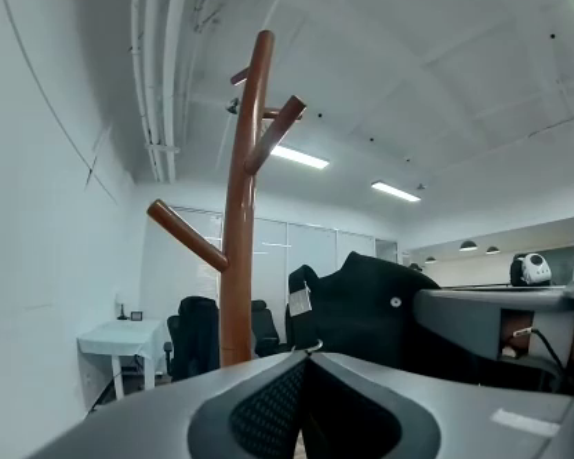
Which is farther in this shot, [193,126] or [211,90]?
[193,126]

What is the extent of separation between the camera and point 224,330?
0.605 feet

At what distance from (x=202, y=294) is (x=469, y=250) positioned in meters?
5.382

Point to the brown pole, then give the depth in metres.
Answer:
(244, 218), 0.214 metres

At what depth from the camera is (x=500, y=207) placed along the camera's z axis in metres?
2.918

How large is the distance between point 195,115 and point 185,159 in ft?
2.305

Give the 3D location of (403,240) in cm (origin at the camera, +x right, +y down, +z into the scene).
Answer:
(288.0, 23.2, 467.7)

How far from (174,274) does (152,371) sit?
4.853 feet

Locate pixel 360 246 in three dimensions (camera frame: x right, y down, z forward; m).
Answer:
(1.546, 0.333, 4.176)

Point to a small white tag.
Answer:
(300, 299)

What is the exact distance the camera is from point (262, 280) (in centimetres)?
317.8

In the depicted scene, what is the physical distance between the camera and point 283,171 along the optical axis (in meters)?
3.630

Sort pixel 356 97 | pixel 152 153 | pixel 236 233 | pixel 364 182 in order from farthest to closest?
pixel 364 182 > pixel 356 97 > pixel 152 153 > pixel 236 233

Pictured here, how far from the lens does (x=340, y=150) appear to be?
3.488 m

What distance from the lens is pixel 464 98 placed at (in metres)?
2.109

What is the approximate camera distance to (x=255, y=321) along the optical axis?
2.706 m

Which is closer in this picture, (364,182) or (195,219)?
(195,219)

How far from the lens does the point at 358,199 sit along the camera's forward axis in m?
4.447

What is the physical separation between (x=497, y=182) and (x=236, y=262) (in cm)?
518.1
